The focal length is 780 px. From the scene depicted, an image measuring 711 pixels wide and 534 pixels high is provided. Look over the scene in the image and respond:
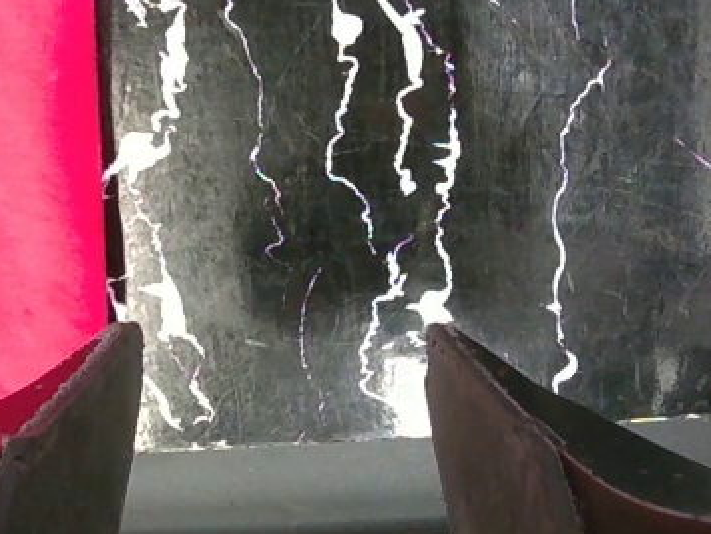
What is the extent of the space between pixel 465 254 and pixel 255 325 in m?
0.054

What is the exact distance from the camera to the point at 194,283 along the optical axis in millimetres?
191

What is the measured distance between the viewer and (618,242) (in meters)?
0.188

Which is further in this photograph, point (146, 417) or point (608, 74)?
point (146, 417)

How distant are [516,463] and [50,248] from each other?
0.132 metres

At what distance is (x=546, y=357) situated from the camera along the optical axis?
0.196 metres

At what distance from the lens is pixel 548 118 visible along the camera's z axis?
180 millimetres

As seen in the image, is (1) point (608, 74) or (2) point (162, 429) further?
(2) point (162, 429)

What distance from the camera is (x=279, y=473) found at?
0.676 ft

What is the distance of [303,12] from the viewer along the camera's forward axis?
0.173 m

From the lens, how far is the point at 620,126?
7.12 inches

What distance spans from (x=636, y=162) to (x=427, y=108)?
49 mm

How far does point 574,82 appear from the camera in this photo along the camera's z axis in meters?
0.178

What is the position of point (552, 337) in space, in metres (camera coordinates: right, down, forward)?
(0.047, 0.017, 0.195)

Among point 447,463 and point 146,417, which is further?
point 146,417

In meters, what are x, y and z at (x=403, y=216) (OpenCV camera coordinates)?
(0.011, -0.012, 0.186)

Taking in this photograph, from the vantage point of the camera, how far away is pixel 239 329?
19.4 centimetres

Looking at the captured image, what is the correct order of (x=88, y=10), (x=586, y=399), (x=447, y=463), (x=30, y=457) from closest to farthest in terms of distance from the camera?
(x=30, y=457) < (x=447, y=463) < (x=88, y=10) < (x=586, y=399)

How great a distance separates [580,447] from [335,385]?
112mm

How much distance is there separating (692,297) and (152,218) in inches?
5.13

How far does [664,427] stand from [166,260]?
13.1 centimetres

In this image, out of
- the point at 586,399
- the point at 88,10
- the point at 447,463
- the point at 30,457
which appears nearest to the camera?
the point at 30,457

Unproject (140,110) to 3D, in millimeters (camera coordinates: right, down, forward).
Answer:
(-51, -37, 179)
